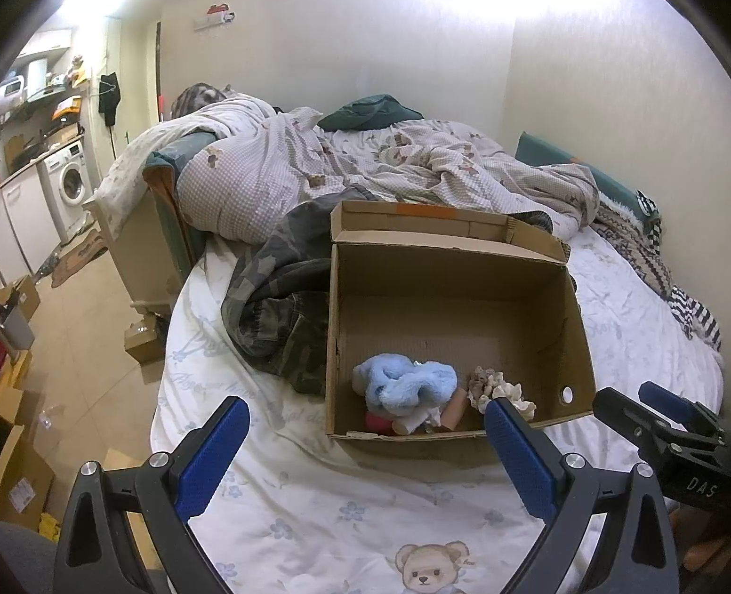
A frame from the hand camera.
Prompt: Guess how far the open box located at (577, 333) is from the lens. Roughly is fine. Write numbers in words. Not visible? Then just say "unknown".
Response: twenty-seven centimetres

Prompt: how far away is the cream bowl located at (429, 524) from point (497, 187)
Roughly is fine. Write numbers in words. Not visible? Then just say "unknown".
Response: unknown

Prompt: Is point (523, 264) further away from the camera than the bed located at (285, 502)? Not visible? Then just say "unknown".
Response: yes

